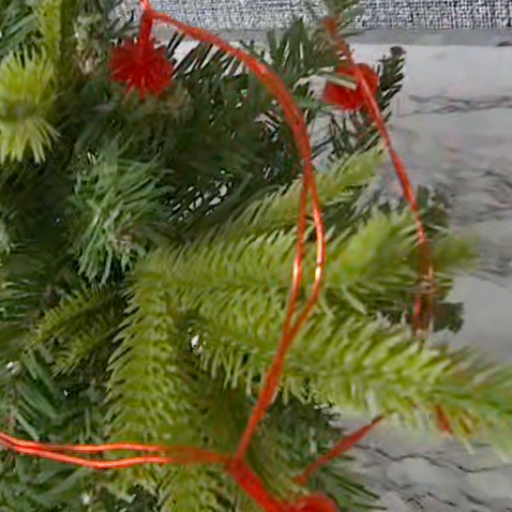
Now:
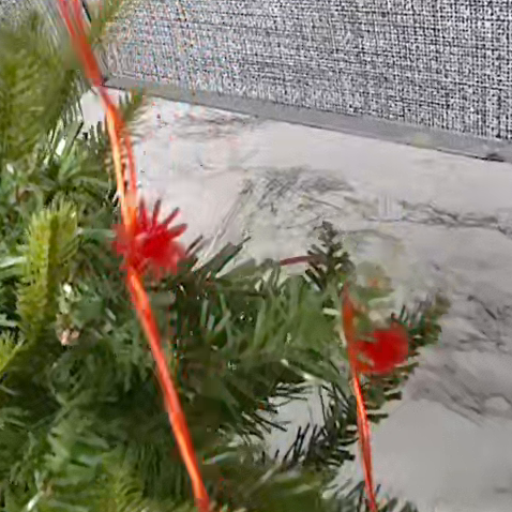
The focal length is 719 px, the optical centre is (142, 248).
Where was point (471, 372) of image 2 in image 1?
[492, 239]
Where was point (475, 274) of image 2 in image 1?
[491, 151]
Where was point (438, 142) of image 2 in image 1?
[449, 40]
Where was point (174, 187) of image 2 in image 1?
hidden
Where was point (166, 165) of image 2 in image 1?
hidden
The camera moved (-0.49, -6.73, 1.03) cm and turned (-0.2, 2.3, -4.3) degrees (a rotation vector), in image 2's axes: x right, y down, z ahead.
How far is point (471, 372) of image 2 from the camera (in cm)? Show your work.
Match in image 1: (492, 239)
Lens distortion: small, but non-square pixels can throw off triangulation
Depth ≈ 49.5 cm
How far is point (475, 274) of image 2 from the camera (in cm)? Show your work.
Match in image 1: (491, 151)
Lens distortion: small, but non-square pixels can throw off triangulation
Depth ≈ 54.9 cm
